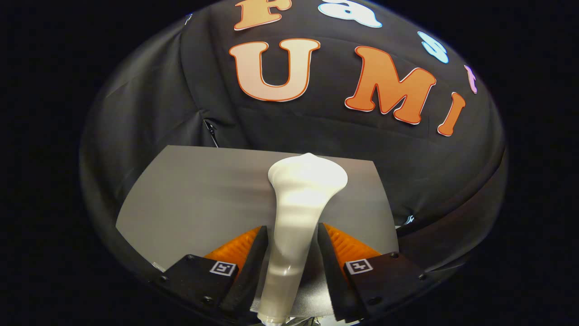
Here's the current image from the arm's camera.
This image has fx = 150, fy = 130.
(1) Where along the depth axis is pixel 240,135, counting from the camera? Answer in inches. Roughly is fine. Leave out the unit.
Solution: 32
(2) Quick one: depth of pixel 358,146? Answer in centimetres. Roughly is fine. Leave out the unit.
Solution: 68
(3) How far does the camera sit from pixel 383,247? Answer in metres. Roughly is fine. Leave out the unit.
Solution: 0.15
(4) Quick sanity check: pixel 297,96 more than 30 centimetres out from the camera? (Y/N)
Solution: Y
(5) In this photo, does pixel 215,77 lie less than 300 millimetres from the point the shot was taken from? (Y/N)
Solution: N
